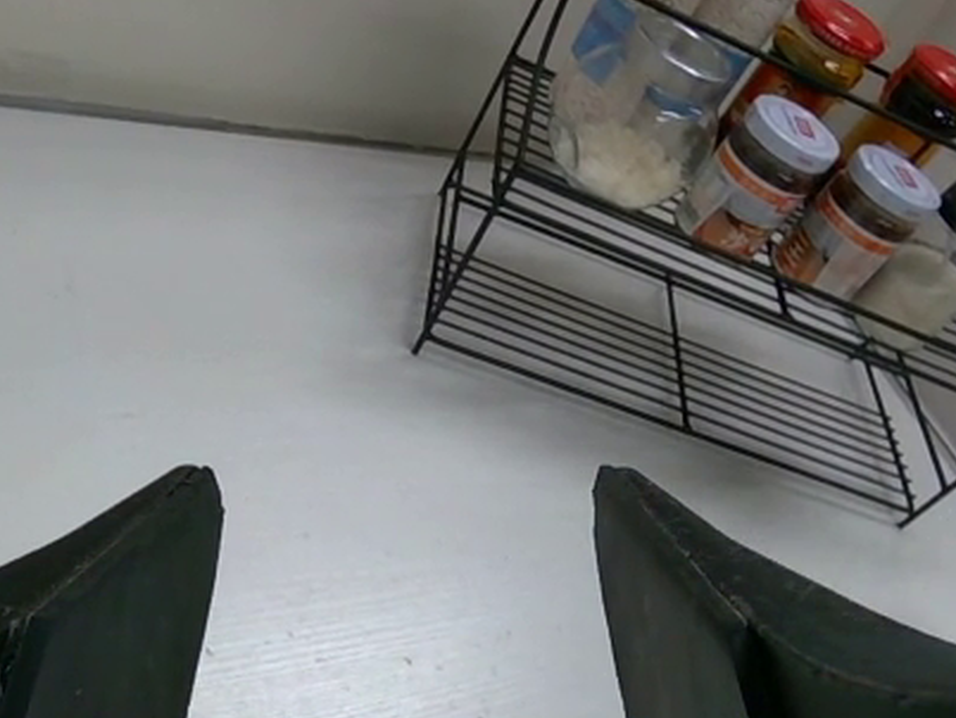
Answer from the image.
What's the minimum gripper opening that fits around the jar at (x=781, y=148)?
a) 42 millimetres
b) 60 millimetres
b
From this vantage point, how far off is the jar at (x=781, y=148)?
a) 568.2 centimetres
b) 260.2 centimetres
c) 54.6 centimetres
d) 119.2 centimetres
c
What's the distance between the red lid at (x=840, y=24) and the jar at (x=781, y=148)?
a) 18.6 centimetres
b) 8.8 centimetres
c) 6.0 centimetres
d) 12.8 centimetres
d
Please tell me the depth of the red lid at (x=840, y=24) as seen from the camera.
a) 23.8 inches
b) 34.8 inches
a
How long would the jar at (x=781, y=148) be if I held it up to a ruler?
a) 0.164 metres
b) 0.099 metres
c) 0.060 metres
b
